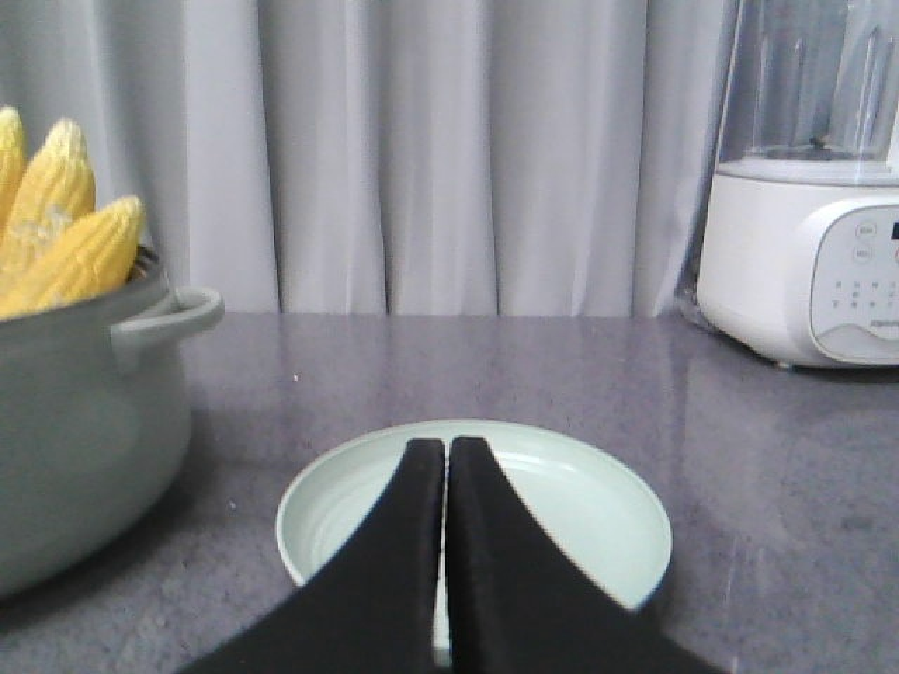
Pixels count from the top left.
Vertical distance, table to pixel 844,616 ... 0.00 m
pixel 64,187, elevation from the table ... 0.18 m
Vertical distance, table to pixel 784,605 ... 0.00 m
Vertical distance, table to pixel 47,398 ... 0.10 m
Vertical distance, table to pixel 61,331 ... 0.13 m
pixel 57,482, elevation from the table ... 0.06 m
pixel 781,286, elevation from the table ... 0.08 m
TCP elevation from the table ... 0.16 m
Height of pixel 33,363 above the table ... 0.12 m
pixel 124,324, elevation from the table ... 0.12 m
